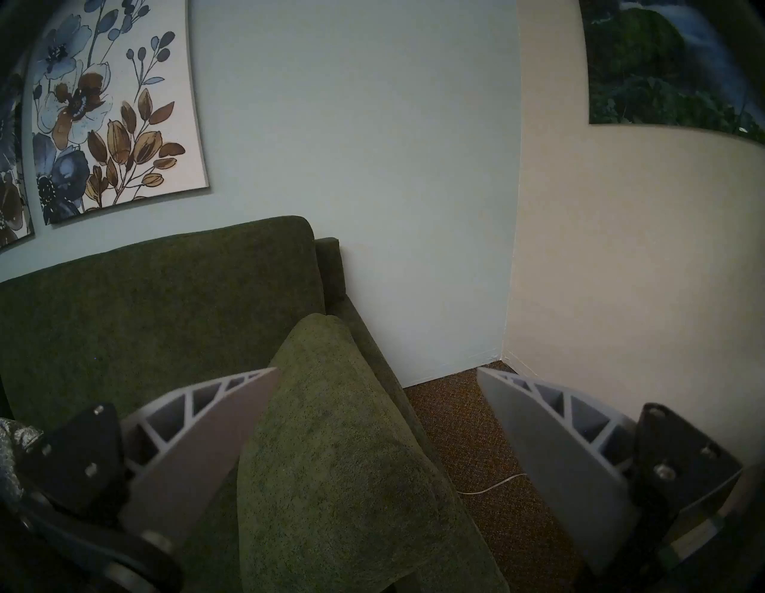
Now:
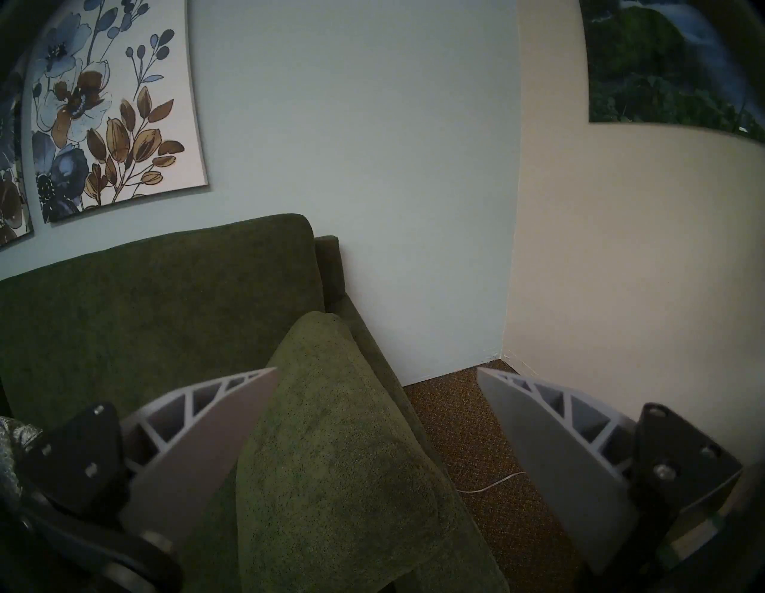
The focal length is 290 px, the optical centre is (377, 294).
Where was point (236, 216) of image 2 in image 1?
[236, 218]
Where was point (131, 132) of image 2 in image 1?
[131, 134]
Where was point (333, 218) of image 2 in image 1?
[332, 219]
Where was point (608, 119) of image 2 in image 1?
[608, 121]
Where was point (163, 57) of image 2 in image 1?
[163, 59]
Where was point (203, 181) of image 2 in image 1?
[204, 183]
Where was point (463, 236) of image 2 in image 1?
[463, 237]
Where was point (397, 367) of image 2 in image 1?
[398, 369]
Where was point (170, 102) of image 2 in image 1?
[171, 104]
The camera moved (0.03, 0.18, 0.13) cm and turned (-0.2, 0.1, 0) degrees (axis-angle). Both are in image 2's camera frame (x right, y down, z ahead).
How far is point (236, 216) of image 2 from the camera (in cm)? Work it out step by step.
Match in image 1: (236, 218)
Lens distortion: small
Corrected for the turn = (236, 218) rotated by (0.2, -0.1, 0) degrees = (235, 217)
Parallax in x = 235 - 236 = -1 px, too small to triangulate
Depth: about 94.8 cm
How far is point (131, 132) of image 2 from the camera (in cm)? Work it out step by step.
Match in image 1: (131, 134)
Lens distortion: too large to triangulate
Depth: about 72.5 cm
